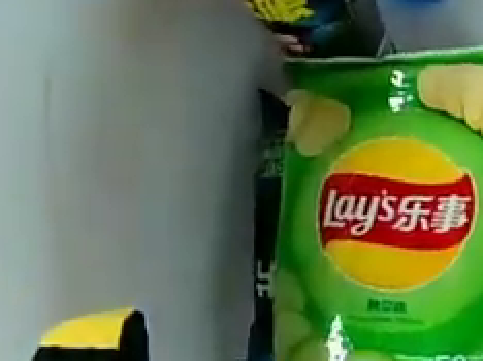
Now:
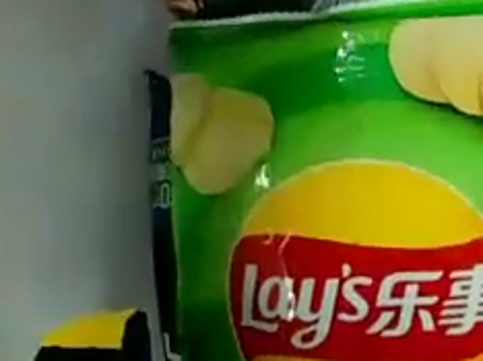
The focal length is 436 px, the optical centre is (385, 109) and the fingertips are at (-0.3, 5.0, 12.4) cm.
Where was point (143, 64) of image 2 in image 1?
[255, 84]
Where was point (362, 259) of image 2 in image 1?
[392, 187]
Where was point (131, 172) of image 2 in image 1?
[242, 155]
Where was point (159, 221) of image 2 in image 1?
[262, 186]
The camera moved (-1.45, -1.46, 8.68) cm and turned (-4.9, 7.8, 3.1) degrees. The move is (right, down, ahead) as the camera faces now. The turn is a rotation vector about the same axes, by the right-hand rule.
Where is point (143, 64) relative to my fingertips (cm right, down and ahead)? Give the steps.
Same point in image 1: (255, 84)
Lens distortion: too large to triangulate
Estimated depth: about 17.1 cm
Right of the camera: about -10.7 cm
Down from the camera: about -2.0 cm
From the fingertips = (right, down, depth) - fingertips = (-10.7, -2.0, 17.1) - (-0.3, 5.0, 12.4) = (-10.4, -7.0, 4.7) cm
Would the fingertips close on that exact spot? no
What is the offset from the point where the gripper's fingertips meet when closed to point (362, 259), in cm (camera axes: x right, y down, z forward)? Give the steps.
Same point in image 1: (392, 187)
Lens distortion: small
With the camera's turn undone = (392, 187) rotated by (4.9, -7.8, -3.1) degrees = (336, 150)
Parallax in y = 150 - 259 = -109 px
Pixels from centre = 150 - 109 = 41 px
Depth = (focal length * move down - pixels from centre * move ahead) / parallax = (436 * (-1.46) - 41 * 8.68) / (-109) = (-636.56 - 355.88) / (-109) = -992.44 / (-109) = 9.1 cm
Right of the camera: about -0.5 cm
Down from the camera: about 3.3 cm
From the fingertips = (right, down, depth) - fingertips = (-0.5, 3.3, 9.1) - (-0.3, 5.0, 12.4) = (-0.2, -1.7, -3.3) cm
Would the fingertips close on that exact spot? maybe
